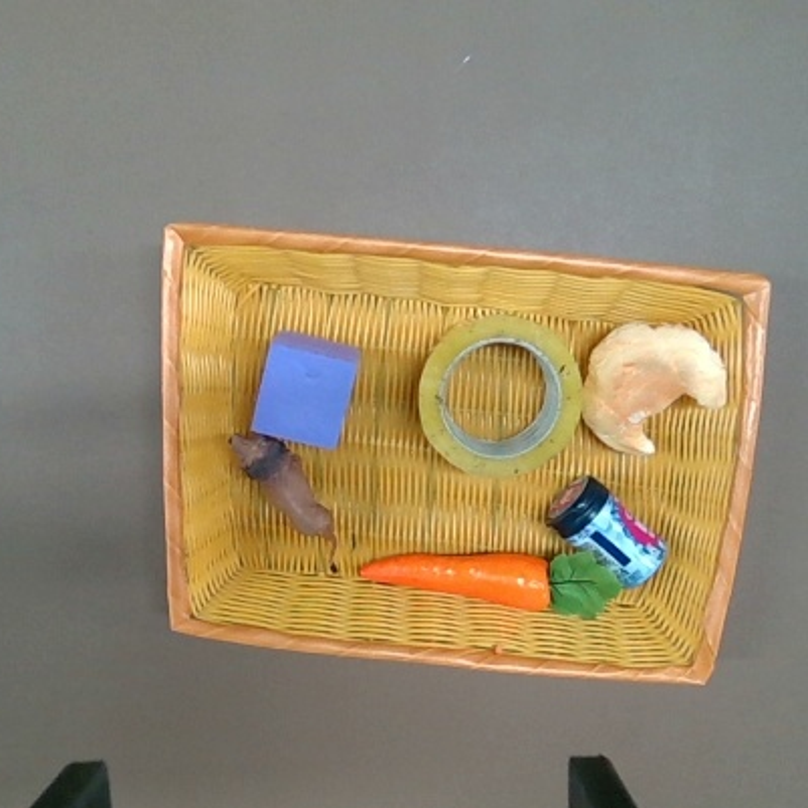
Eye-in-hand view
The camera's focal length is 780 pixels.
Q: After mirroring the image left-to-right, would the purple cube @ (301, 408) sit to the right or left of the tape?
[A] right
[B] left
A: [A] right
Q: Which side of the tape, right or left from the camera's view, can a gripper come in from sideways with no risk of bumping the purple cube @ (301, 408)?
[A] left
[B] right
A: [B] right
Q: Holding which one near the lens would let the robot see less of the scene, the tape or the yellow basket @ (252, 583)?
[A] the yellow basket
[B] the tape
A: [A] the yellow basket
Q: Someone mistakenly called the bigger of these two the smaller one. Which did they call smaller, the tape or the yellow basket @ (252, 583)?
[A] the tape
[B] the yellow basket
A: [B] the yellow basket
